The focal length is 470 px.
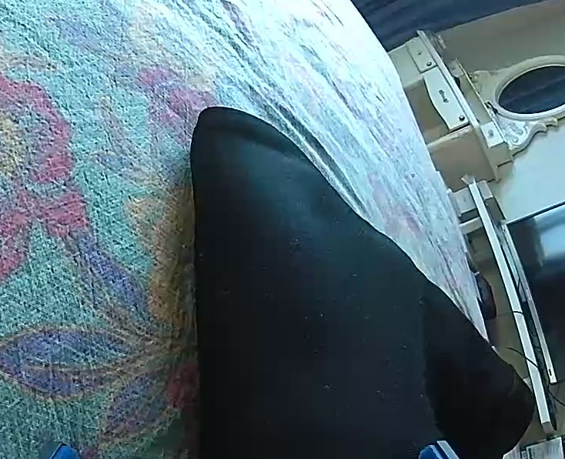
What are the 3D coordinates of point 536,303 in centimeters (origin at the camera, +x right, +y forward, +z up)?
(109.7, 181.5, -27.1)

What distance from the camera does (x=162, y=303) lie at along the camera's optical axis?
148 mm

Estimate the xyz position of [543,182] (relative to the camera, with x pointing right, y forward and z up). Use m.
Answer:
(1.454, 2.370, 0.320)

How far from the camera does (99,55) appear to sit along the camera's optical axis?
0.574 feet

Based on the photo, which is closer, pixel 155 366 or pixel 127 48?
pixel 155 366

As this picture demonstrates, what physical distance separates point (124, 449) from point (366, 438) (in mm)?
69

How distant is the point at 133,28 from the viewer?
0.676ft

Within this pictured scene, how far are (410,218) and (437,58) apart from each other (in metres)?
2.599

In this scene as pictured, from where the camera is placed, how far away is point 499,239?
6.732 ft

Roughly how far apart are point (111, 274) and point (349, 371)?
80 mm

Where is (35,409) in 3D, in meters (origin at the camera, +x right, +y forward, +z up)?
(-0.057, 0.093, -0.040)

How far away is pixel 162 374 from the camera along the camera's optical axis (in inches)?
5.29

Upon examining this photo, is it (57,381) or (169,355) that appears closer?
(57,381)

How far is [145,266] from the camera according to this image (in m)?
0.148

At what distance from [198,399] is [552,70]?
11.209 feet

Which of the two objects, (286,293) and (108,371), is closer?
(108,371)

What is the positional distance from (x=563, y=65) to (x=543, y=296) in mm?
1853

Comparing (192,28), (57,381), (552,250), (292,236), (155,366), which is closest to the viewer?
(57,381)

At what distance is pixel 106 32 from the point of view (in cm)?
18.5

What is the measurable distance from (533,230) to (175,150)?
222.5 centimetres

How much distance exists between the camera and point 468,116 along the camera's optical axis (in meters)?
2.369

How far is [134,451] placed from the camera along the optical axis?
0.112m

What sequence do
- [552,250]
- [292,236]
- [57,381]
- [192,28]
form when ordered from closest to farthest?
[57,381], [292,236], [192,28], [552,250]
